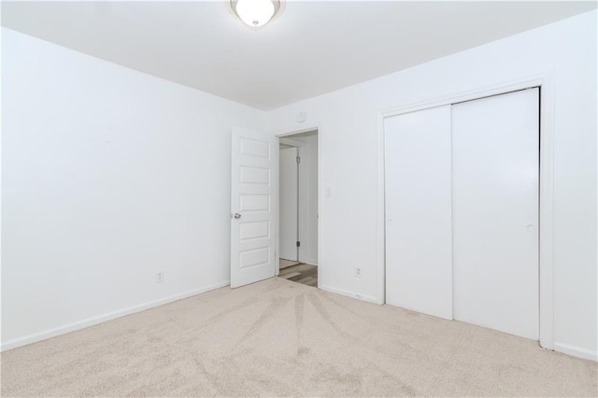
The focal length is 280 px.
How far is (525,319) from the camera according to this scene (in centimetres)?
224

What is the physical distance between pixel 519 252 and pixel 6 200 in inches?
158

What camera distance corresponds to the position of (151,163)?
9.68 ft

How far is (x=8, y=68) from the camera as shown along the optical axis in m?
2.13

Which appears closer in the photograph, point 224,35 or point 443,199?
point 224,35

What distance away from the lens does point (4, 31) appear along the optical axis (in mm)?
2117

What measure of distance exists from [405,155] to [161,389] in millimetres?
2741

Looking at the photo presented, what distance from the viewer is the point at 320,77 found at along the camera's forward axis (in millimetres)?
3006

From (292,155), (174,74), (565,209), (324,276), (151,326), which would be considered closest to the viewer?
(565,209)

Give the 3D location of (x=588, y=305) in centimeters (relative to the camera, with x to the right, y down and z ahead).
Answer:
(202, 74, 197)

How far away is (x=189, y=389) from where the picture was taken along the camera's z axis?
1.67 meters

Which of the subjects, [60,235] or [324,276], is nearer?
[60,235]

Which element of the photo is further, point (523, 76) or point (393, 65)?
point (393, 65)

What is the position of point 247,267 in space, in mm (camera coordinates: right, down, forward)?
(-679, 899, 3688)

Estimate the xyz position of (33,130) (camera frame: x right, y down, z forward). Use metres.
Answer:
(-2.11, -0.55, 2.24)

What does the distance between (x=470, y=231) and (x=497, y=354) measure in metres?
0.97

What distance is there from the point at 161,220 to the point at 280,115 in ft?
6.98

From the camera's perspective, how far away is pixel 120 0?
184 centimetres

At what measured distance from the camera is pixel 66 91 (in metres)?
2.41

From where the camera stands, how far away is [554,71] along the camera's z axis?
2090 mm

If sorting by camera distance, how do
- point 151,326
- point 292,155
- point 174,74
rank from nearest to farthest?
point 151,326
point 174,74
point 292,155

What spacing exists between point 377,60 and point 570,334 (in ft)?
8.75

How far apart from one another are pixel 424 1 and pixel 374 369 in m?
2.46
